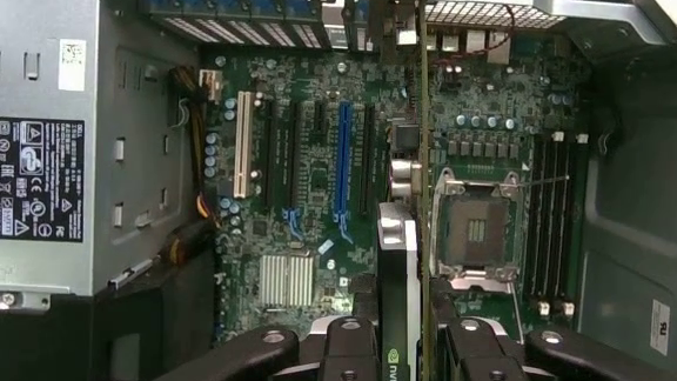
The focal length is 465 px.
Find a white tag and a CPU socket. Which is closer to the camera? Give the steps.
White tag: at (661, 327), depth: about 28.8 cm
CPU socket: at (476, 231), depth: about 38.9 cm
Compare the depths: 28.8 < 38.9
Closer: white tag
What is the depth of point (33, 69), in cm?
23.6
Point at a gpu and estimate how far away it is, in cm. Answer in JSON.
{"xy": [399, 285], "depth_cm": 13.0}
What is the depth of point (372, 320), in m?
0.118
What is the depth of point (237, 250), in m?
0.386
